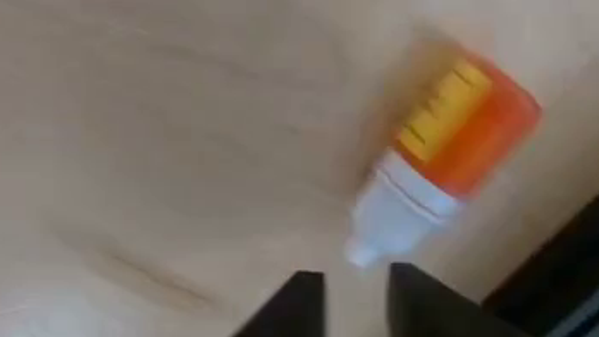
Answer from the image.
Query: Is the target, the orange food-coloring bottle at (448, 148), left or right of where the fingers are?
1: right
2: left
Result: 1: right
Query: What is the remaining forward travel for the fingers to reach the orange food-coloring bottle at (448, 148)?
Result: 8 mm
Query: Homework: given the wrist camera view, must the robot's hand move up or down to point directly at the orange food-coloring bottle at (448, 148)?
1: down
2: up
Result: 2: up
